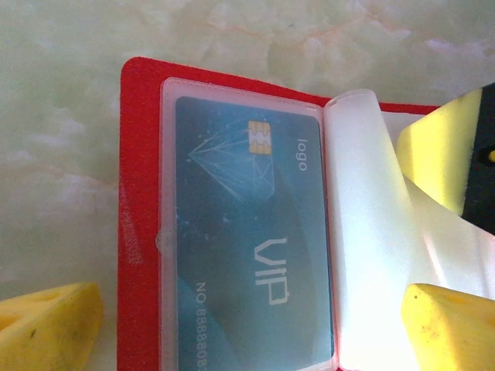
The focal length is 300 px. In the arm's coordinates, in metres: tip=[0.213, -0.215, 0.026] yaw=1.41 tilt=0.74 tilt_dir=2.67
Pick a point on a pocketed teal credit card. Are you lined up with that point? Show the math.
Pocketed teal credit card: at (247, 232)
Where the gripper would land if lowered straight down: (251, 280)
Offset right in the picture ≈ -0.001 m
Offset up in the picture ≈ 0.014 m
Picture right, in the arm's axes = (cos(yaw), sin(yaw)) = (cos(1.41), sin(1.41)) = (0.160, 0.987)
Picture up, in the arm's axes = (-sin(yaw), cos(yaw)) = (-0.987, 0.160)
Move = offset right × picture right + offset up × picture up = -0.001 × (0.160, 0.987) + 0.014 × (-0.987, 0.160) = (-0.014, 0.001) m
New position = tip + move = (0.213, -0.215) + (-0.014, 0.001) = (0.199, -0.214) m
Distance to move = √((-0.014)² + 0.001²) = 0.014 m
Lined up (within 0.02 m)? 0.014 < 0.02, so yes
